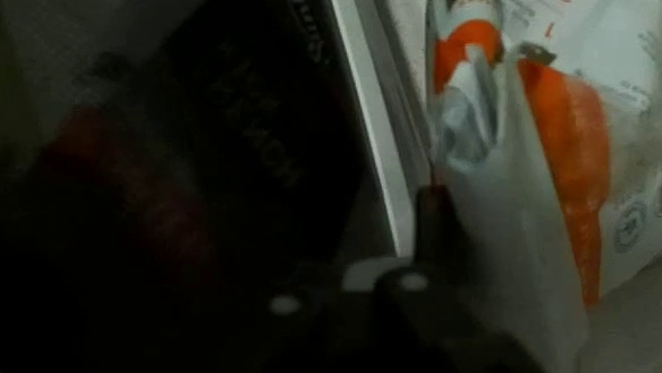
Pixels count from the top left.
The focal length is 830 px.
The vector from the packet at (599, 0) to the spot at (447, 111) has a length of 9.1 cm.
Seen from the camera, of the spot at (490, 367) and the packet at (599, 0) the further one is the packet at (599, 0).
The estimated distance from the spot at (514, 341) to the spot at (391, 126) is 18.1 cm.
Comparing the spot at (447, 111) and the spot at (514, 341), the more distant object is the spot at (447, 111).
